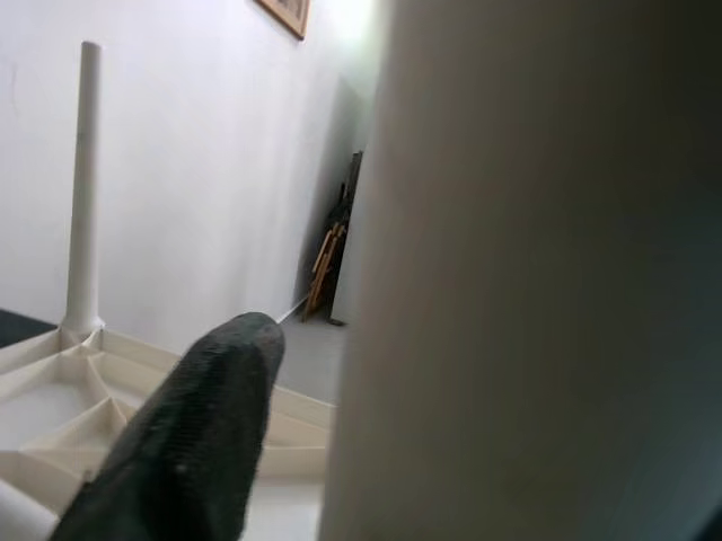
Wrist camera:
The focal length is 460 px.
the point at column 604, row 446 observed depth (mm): 66
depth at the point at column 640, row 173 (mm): 91
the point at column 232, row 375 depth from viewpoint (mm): 77
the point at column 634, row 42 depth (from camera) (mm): 126
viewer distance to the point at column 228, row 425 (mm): 70
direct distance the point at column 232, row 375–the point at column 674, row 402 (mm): 66
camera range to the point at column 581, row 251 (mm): 65
